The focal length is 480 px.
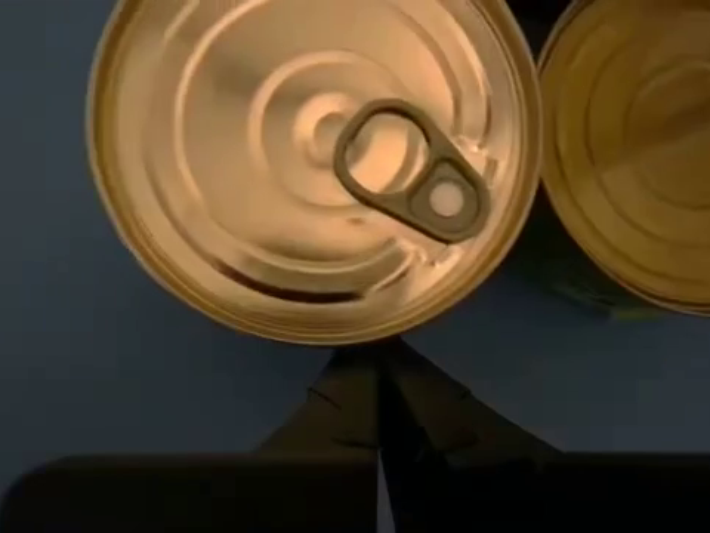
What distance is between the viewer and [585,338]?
15.1 cm

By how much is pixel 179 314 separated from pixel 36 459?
2.13 inches

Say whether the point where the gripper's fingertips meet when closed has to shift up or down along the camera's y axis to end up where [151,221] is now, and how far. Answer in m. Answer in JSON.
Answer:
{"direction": "up", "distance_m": 0.028}

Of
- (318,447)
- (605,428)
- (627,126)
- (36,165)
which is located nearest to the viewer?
(318,447)

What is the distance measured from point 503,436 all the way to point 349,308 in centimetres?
3.6

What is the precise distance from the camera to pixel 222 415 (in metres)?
0.132

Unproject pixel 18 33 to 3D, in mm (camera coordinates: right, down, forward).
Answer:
(-95, -66, 130)

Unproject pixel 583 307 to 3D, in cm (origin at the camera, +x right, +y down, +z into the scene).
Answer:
(7.1, 1.3, 15.2)

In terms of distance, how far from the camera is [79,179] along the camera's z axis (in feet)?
0.429

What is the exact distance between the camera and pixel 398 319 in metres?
0.089

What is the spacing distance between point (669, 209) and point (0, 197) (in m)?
0.168

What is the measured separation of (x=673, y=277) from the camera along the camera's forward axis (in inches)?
4.18

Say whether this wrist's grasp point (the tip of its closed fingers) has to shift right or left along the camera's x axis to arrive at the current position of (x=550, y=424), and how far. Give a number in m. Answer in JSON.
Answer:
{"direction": "right", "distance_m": 0.054}

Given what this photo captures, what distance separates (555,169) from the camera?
0.106 meters

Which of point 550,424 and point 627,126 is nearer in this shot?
point 627,126

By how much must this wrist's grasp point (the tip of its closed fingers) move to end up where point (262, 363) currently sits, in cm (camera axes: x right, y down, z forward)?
(-3.1, 0.7, 2.6)

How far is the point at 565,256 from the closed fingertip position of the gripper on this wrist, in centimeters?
5.2

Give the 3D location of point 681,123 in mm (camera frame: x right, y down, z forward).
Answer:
(73, -32, 110)

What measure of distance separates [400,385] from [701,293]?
7.5 centimetres

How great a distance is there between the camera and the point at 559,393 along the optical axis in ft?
0.486

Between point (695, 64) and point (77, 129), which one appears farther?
point (77, 129)

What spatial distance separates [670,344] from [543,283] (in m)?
0.047

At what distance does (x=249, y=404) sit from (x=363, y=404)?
0.240 ft

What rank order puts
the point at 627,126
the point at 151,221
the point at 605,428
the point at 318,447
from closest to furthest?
the point at 318,447 → the point at 151,221 → the point at 627,126 → the point at 605,428

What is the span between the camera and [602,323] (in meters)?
0.152

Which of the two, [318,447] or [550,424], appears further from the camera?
[550,424]

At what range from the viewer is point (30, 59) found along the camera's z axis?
0.130 metres
